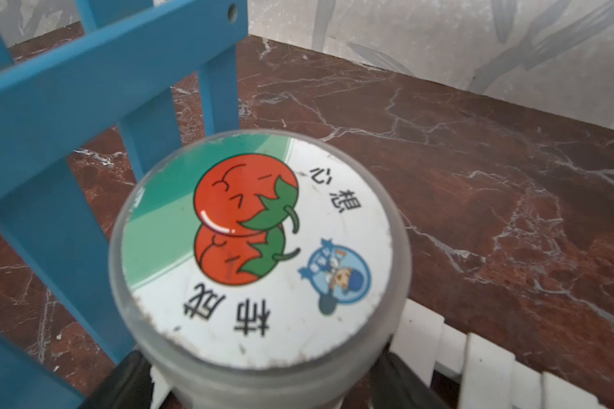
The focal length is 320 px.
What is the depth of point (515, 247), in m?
0.21
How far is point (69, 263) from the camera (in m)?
0.10
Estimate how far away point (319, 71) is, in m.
0.38
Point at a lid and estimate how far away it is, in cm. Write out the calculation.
Location: (256, 245)
Opposite edges: (120, 258), (392, 242)
Size in pixels = √((392 - 120)² + (258 - 242)²) = 272 px
True size ≈ 7.1 cm
Depth = focal length × true size / size in pixels = 320 × 7.1 / 272 = 8.4 cm
